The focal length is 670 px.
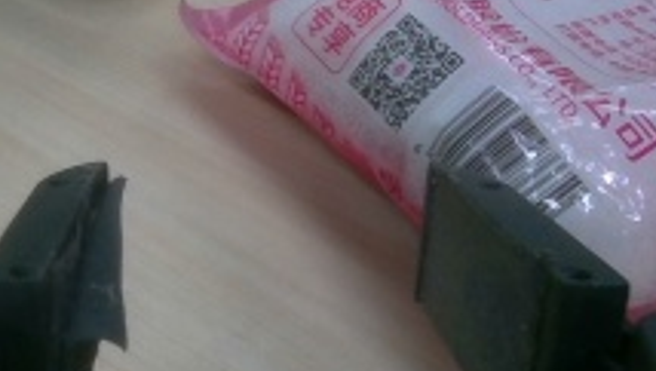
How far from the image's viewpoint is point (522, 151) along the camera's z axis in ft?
0.46

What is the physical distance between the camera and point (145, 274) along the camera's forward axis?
0.554ft

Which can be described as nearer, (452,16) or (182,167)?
(452,16)

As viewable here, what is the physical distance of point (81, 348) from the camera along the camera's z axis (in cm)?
7.9

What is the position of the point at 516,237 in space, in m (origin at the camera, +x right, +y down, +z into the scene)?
(0.021, 0.006, 0.082)

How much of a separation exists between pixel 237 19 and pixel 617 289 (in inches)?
5.53

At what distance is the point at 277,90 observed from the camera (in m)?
0.19

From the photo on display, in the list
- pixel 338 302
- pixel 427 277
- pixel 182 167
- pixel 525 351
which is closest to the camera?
pixel 525 351

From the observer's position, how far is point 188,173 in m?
0.19

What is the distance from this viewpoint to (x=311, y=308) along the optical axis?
6.63 inches

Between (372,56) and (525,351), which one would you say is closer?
(525,351)

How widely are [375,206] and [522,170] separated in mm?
57

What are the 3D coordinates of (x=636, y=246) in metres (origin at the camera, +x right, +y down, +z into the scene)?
(0.057, 0.011, 0.138)

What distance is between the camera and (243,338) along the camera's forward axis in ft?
0.53

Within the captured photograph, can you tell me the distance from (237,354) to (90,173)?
0.08 meters

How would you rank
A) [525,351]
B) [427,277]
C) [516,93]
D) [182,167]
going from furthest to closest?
1. [182,167]
2. [516,93]
3. [427,277]
4. [525,351]

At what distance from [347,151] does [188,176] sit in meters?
0.05

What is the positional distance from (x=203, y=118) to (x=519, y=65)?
0.10m

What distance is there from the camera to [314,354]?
161 millimetres

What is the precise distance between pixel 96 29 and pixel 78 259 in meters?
0.17

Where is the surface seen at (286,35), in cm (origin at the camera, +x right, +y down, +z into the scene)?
(-1.1, -4.0, 17.8)

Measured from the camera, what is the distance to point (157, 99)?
0.680 feet
